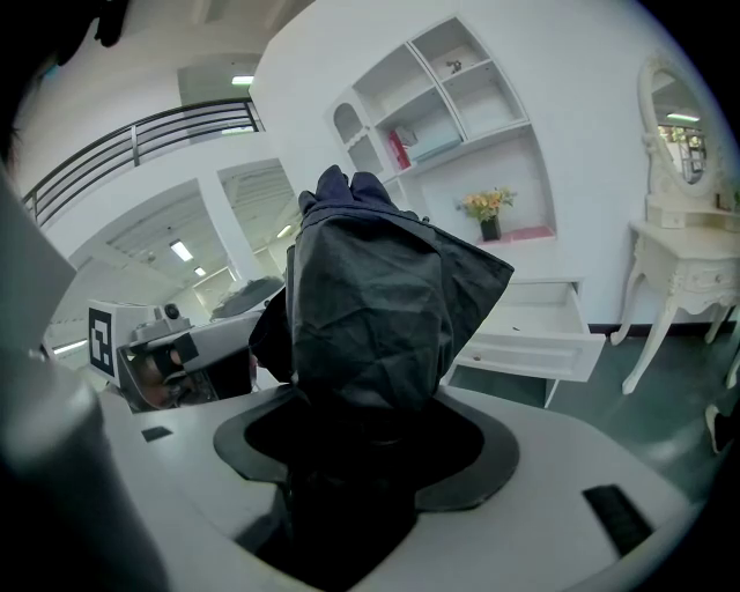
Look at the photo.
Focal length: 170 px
Q: I want to know how far the surface at <526, 343> is from the camera. Measure in cm. Round it. Tell me briefly.
A: It's about 31 centimeters away.
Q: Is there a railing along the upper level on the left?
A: Yes, a dark railing runs along the upper level on the left.
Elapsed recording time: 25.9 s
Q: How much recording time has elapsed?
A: The elapsed recording time is 25.9 s.
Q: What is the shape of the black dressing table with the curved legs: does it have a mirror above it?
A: The dressing table is white, not black, and it has a mirror above it.
Q: From the camera's point of view, is the surface at <501, 365> or the surface at <423, 347> farther away? Tell me briefly.
A: The surface at <501, 365>, by depth.
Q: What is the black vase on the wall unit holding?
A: The black vase is holding a bunch of flowers.
Q: what depth is the crumpled fabric @ <371, 302> at
Measure in cm. Round it. Tell me briefly.
A: The depth is 8 centimeters.
